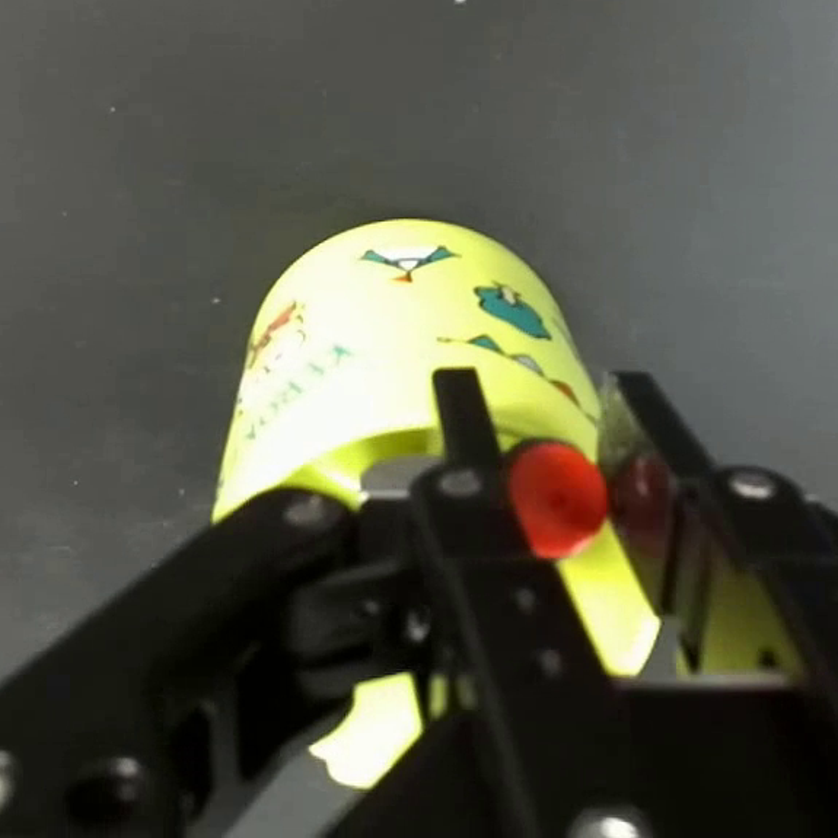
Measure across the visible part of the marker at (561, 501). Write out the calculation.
Real span ≈ 1.8 cm
Opposite edges: (536, 442), (582, 549)
Apparent span = √((582 − 536)² + (549 − 442)²) = 116 px
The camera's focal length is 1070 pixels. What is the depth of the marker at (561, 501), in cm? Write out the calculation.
Depth = focal length × real span / apparent span = 1070 × 1.8 / 116 = 16.6 cm
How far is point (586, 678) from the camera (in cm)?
8.8
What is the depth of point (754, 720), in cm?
9.1
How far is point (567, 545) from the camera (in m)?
0.163
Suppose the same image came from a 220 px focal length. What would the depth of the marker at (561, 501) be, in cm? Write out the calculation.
Depth = focal length × real span / apparent span = 220 × 1.8 / 116 = 3.4 cm
